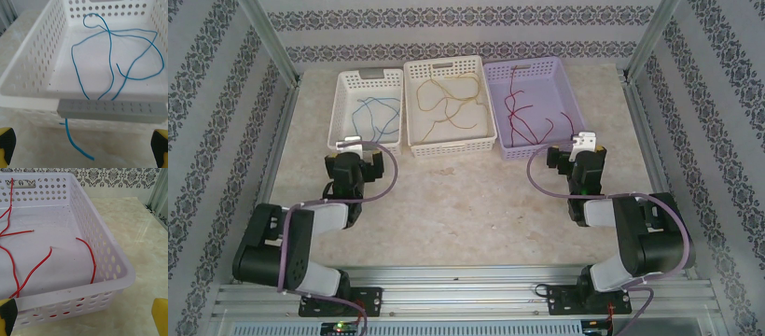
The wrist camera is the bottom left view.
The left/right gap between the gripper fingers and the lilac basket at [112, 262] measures 1.3 inches right.
